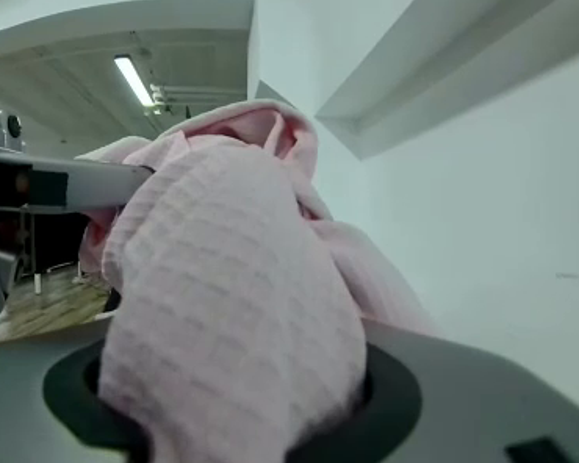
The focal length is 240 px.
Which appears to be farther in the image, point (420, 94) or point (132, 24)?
point (132, 24)

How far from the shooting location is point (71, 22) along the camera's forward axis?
0.552 metres

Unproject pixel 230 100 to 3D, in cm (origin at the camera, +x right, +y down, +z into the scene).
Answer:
(-72.6, -174.4, 277.4)

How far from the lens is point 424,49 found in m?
0.398

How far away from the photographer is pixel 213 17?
81.2 cm

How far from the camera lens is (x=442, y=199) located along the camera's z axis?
0.492m

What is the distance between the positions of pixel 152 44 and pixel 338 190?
2.559 meters

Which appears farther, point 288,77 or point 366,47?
point 288,77

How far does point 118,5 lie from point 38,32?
544mm

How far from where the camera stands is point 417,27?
1.095ft

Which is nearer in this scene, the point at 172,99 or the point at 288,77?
the point at 288,77

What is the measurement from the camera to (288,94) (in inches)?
27.58

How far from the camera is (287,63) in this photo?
2.284 feet

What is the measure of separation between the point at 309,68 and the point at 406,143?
42.3 cm

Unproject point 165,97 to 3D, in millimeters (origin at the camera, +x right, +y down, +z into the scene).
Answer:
(-1557, -1732, 2445)

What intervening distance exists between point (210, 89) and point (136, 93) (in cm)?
103.9

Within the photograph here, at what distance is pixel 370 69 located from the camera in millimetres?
477

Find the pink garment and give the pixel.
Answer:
(232, 344)
